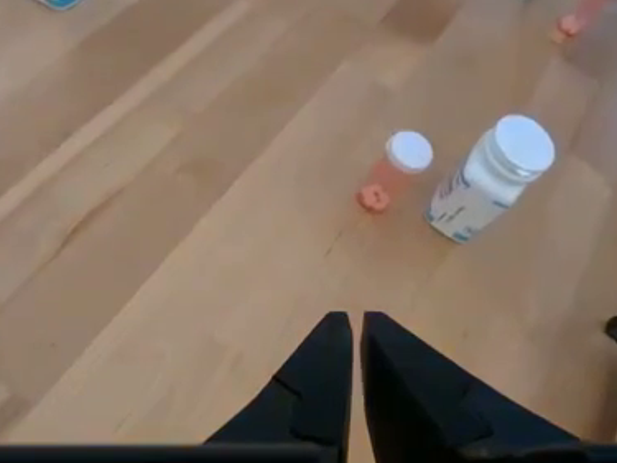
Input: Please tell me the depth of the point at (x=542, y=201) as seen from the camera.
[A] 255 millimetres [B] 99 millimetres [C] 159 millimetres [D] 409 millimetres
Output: D
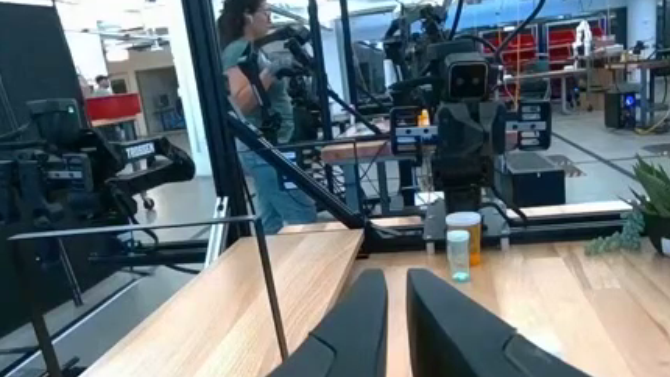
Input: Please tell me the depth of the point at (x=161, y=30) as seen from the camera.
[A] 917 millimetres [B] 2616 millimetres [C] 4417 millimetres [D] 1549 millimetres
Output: C
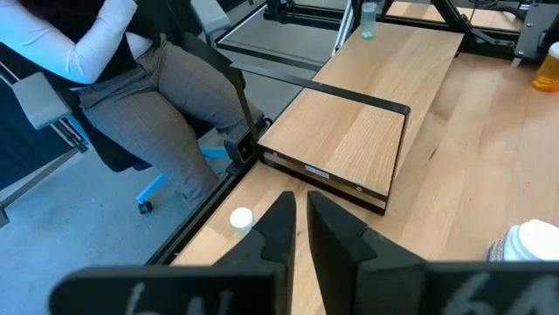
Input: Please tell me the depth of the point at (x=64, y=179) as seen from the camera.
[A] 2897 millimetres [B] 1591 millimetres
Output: B
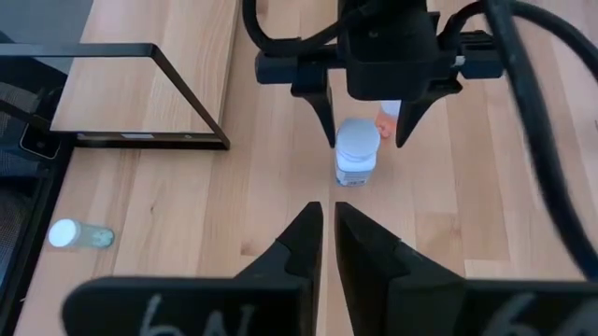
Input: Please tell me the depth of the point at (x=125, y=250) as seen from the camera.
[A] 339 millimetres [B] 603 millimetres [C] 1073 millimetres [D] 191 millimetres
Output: A
